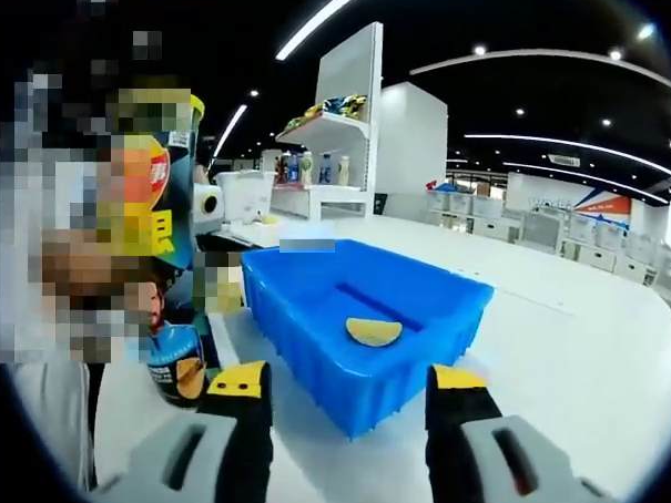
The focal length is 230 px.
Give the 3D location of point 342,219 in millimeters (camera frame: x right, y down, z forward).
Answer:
(33, -157, 1157)

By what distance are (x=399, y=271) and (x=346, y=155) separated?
3.773 feet

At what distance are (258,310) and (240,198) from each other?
934mm

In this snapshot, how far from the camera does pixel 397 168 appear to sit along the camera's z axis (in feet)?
8.803

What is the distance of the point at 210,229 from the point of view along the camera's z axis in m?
0.289

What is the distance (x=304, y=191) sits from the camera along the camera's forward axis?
1.062 meters

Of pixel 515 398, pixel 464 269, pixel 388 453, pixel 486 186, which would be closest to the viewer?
pixel 388 453

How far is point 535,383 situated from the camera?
0.129m

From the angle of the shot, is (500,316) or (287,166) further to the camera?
(287,166)

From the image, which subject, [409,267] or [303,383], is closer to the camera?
[303,383]

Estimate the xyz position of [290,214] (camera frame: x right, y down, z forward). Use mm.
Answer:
(-252, -205, 1266)

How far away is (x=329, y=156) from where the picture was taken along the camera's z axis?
1.353 m

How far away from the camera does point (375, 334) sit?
22.3 cm

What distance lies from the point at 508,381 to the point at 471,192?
8.568 feet

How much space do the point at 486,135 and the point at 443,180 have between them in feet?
7.241

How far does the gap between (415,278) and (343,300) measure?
0.105 meters

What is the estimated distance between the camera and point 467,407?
58mm

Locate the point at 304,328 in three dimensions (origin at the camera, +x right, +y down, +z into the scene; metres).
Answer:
(-0.018, 0.043, 0.124)

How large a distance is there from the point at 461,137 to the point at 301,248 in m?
5.692

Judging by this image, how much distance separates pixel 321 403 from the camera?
0.140 metres

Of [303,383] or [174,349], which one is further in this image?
[303,383]

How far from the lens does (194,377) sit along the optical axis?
12.0cm

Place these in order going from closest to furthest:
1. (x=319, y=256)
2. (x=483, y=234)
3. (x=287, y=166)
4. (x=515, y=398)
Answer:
(x=515, y=398)
(x=319, y=256)
(x=287, y=166)
(x=483, y=234)
